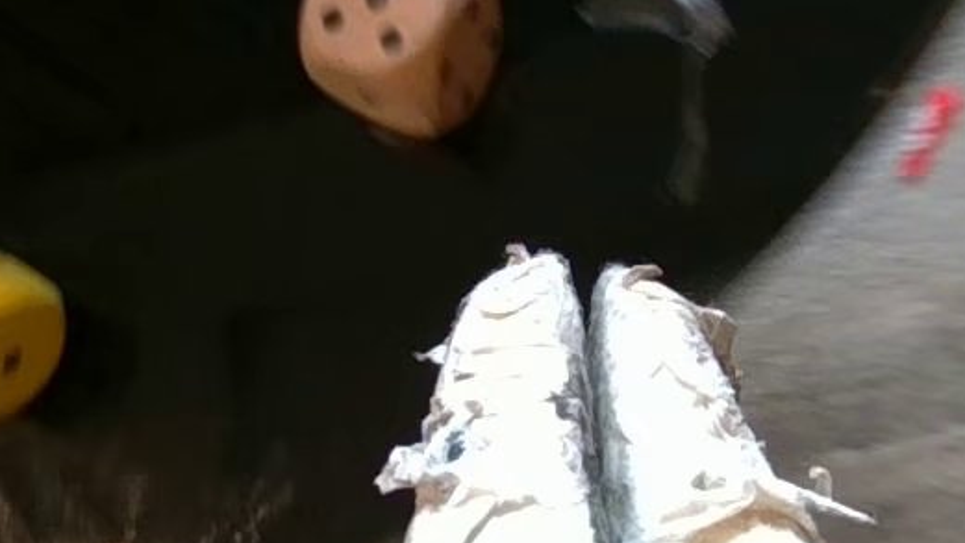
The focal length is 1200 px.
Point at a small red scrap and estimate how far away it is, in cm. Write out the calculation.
Location: (923, 158)
Edge pixels: (902, 180), (953, 87)
Size in the image = sqrt((953 - 902)^2 + (180 - 87)^2) = 106 px
Real size ≈ 7.5 cm
Distance = focal length * real size / size in the image = 1200 * 7.5 / 106 = 84.9 cm
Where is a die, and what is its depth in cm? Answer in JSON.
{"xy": [404, 32], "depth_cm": 38.5}
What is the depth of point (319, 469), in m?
0.413
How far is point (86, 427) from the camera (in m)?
0.444
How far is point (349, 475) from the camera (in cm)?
40.9
